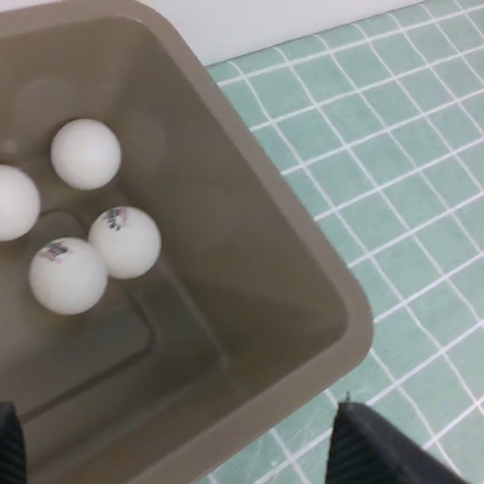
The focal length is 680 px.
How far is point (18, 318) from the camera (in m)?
0.36
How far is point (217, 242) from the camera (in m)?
0.37
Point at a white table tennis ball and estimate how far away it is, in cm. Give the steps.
Pixel: (125, 235)
Edges: (108, 209), (146, 270)
Size in pixels = sqrt((146 - 108)^2 + (270 - 209)^2) = 72 px
Real size ≈ 3.9 cm
Depth = focal length * real size / size in pixels = 680 * 3.9 / 72 = 36.8 cm
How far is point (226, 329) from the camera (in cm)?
38.7
